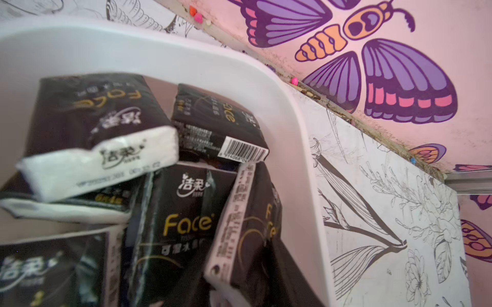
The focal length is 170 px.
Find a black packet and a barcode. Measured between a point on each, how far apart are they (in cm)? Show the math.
Black packet: pixel (103, 136), depth ≈ 6.7 cm
Barcode: pixel (238, 150), depth ≈ 10.7 cm
Offset in the image plane ≈ 5.2 cm
Depth offset = 10.7 - 6.7 = 4.0 cm
Total distance = √(offset in the image plane² + depth offset²) = √(5.2² + 4.0²) = 6.6 cm
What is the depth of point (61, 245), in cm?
6.8
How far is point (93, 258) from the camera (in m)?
0.07
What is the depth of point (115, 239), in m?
0.08
